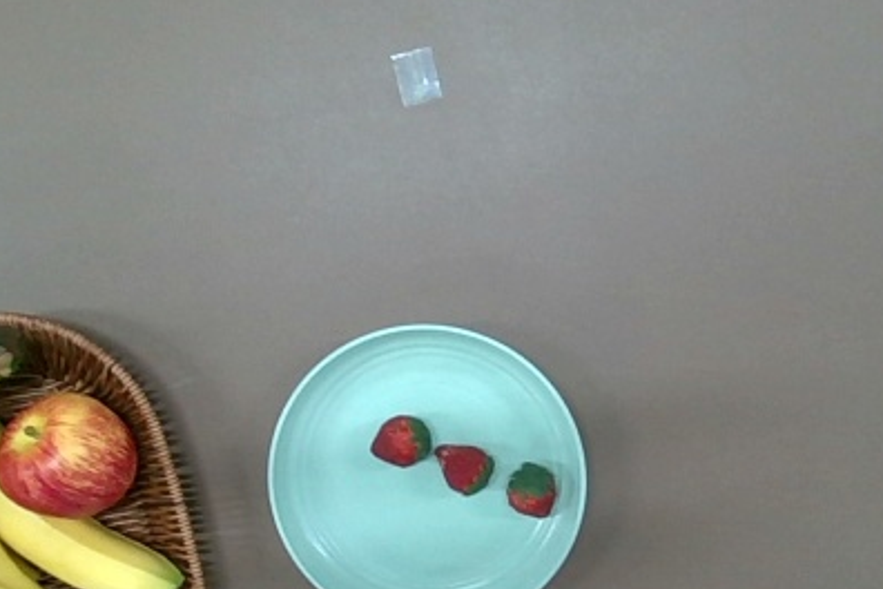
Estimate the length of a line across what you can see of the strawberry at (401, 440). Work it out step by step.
Actual size ≈ 3.4 cm
Edges: (373, 440), (429, 440)
Apparent size = 429 - 373 = 56 px
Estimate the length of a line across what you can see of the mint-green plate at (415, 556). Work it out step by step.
Actual size ≈ 19.7 cm
Edges: (268, 478), (585, 478)
Apparent size = 585 - 268 = 317 px
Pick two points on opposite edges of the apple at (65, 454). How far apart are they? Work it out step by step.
Actual size ≈ 7.1 cm
Edges: (65, 393), (65, 516)
Apparent size = 516 - 393 = 123 px
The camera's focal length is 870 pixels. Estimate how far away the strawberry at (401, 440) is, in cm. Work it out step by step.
Depth = focal length · actual size / apparent size = 870 · 3.4 / 56 = 52.8 cm
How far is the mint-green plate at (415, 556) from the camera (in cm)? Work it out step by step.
Depth = focal length · actual size / apparent size = 870 · 19.7 / 317 = 54.1 cm
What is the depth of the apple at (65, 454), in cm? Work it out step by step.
Depth = focal length · actual size / apparent size = 870 · 7.1 / 123 = 50.2 cm
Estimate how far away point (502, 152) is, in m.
0.517
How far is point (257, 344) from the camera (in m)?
0.547
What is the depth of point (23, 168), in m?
0.530
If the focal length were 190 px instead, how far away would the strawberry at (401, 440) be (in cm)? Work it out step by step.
Depth = focal length · actual size / apparent size = 190 · 3.4 / 56 = 11.5 cm
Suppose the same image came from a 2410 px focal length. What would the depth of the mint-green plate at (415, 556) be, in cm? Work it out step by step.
Depth = focal length · actual size / apparent size = 2410 · 19.7 / 317 = 149.8 cm
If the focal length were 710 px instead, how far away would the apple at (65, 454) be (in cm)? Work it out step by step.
Depth = focal length · actual size / apparent size = 710 · 7.1 / 123 = 41.0 cm
